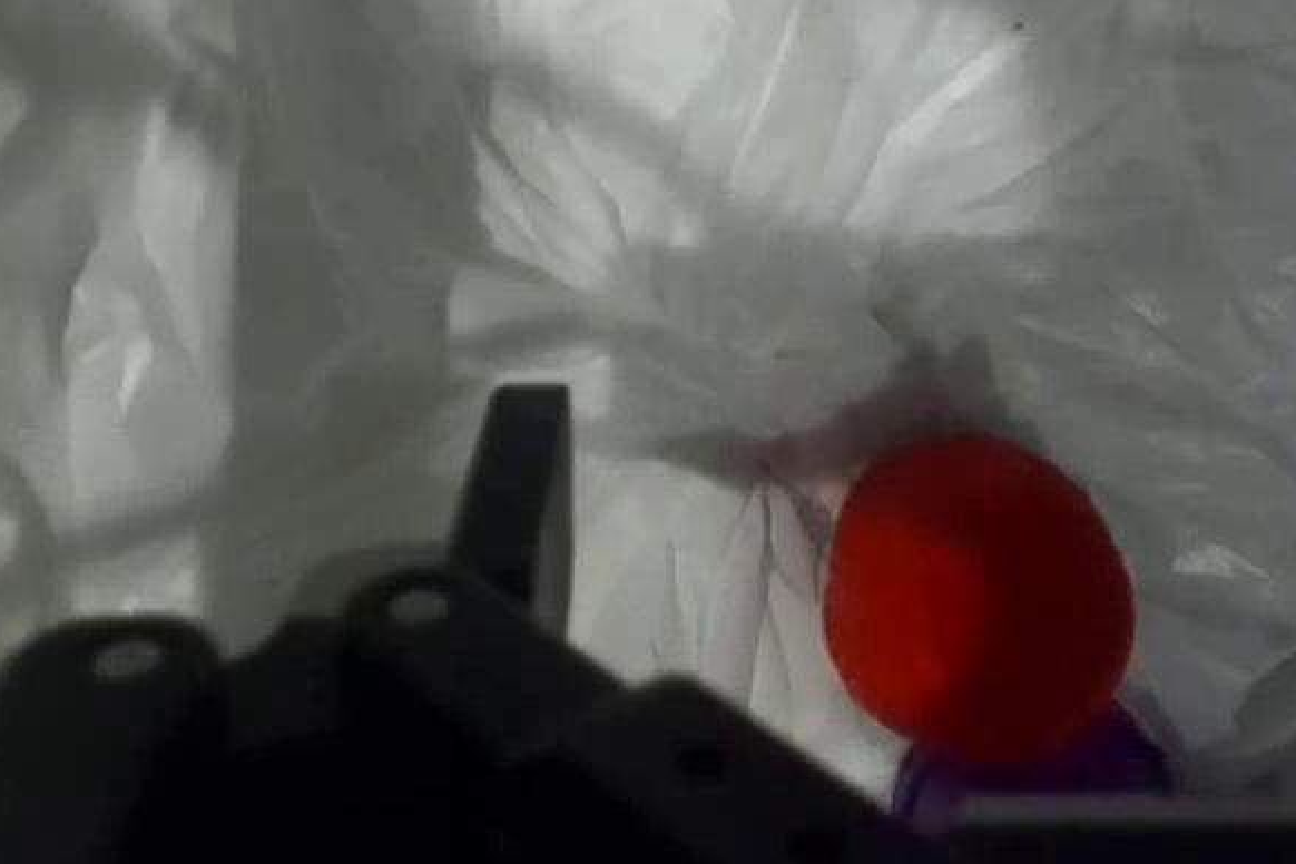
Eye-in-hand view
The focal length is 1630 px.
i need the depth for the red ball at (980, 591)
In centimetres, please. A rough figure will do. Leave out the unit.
22
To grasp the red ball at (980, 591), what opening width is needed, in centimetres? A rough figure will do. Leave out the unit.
4
